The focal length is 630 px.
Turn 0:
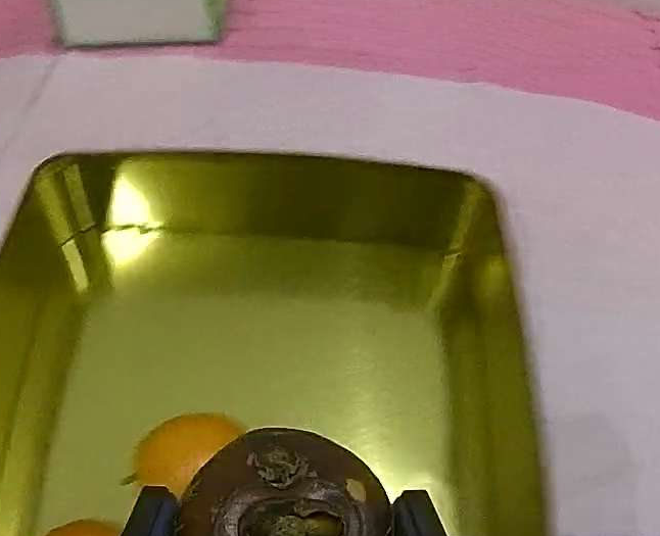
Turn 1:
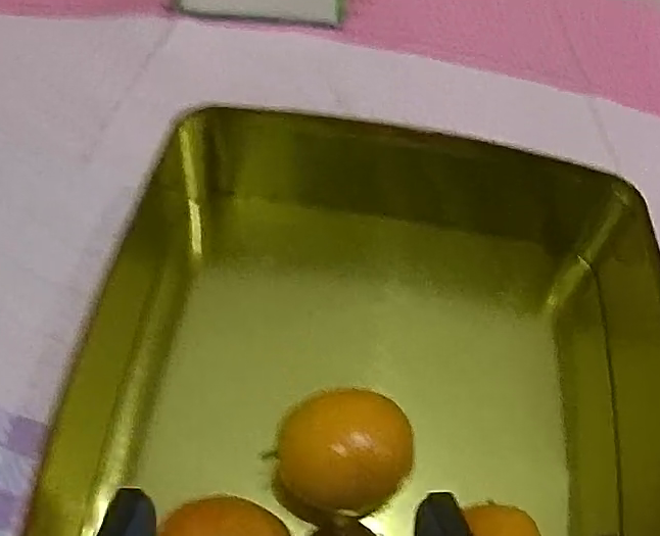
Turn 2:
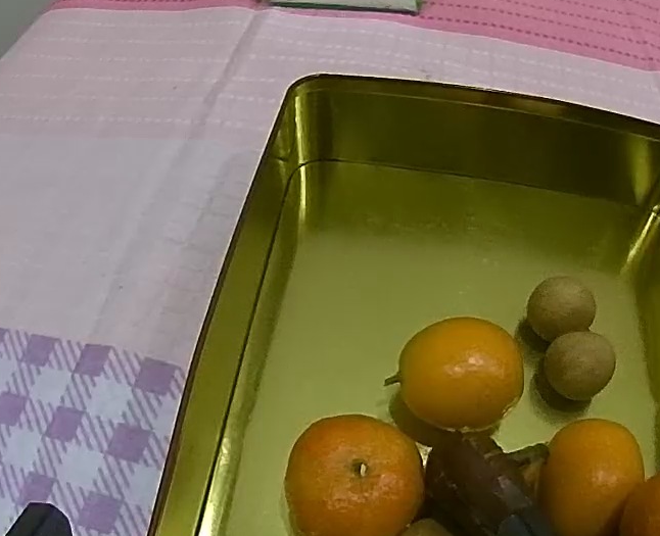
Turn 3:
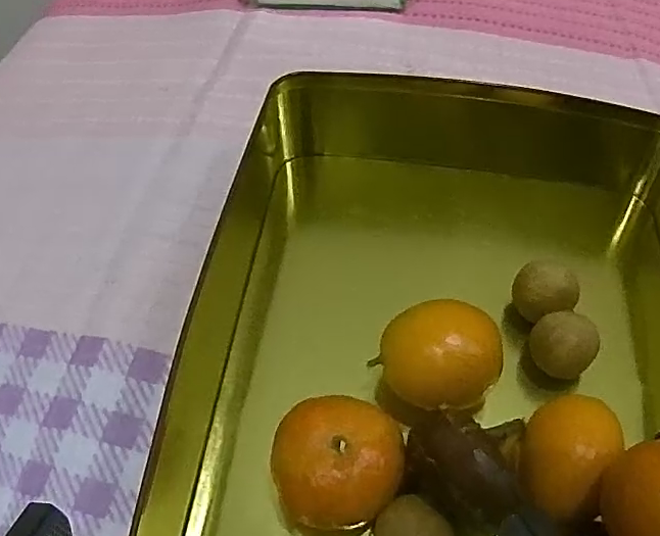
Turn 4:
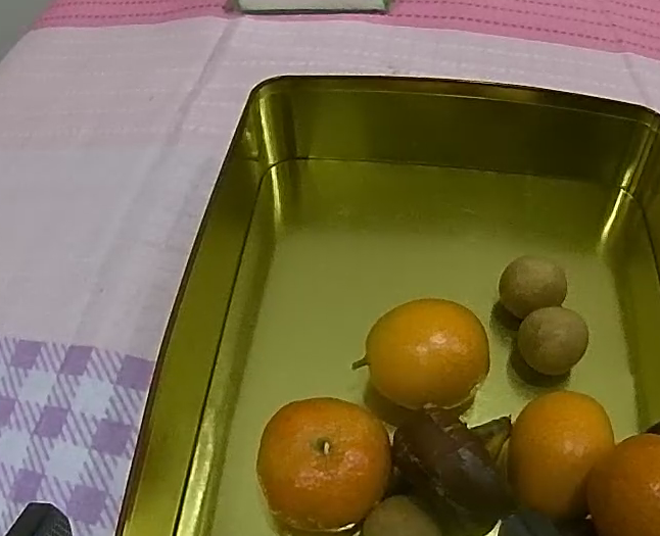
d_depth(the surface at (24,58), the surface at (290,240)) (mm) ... 124
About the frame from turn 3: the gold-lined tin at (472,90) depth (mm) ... 244
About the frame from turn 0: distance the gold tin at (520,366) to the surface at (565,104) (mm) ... 215
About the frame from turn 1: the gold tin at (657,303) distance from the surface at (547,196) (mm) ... 62
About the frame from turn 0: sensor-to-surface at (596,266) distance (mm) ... 271
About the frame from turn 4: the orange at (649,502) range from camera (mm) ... 132
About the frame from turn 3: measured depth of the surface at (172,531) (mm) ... 167
